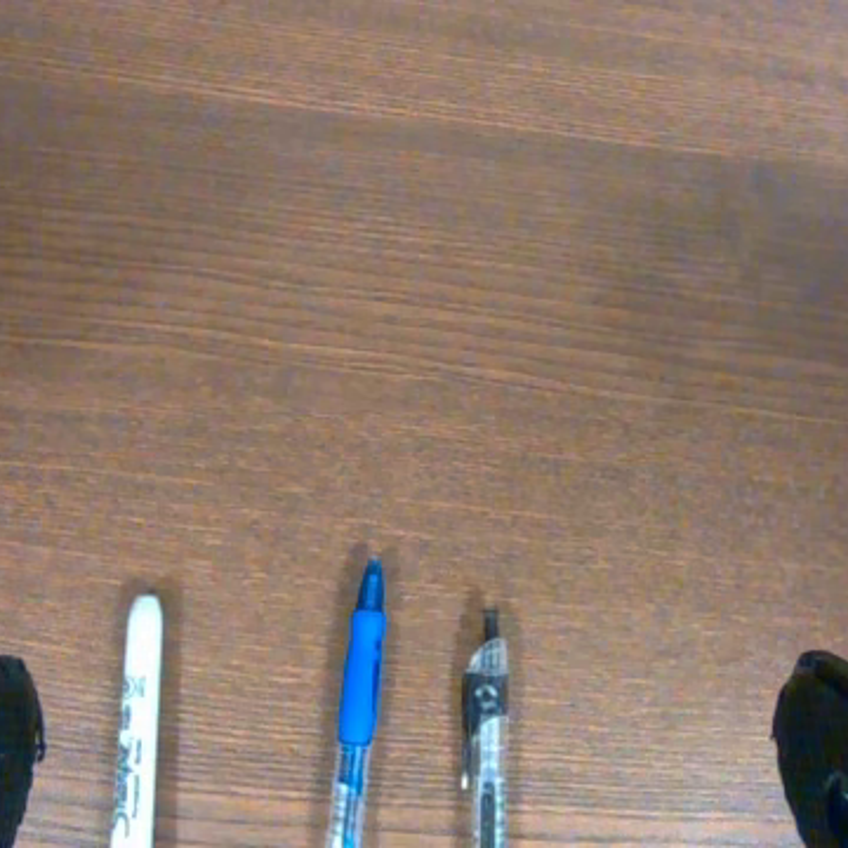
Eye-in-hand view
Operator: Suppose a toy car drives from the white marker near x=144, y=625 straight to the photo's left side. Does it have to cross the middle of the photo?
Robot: No
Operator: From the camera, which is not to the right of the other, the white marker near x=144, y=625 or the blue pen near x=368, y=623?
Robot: The white marker
